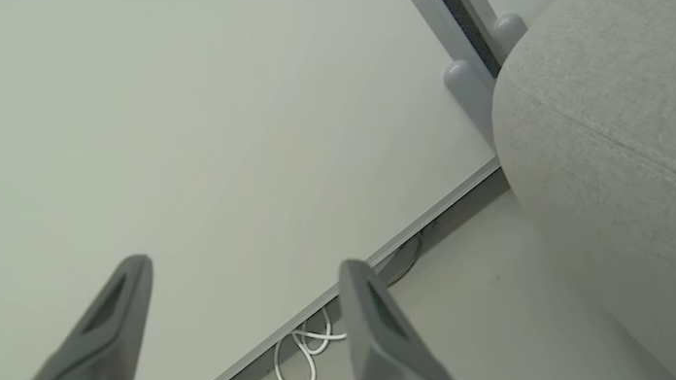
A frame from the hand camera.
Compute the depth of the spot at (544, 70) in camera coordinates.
37.5 centimeters
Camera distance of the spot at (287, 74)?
63.2 centimeters
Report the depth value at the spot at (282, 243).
72.9 centimeters
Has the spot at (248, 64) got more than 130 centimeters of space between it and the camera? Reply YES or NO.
NO
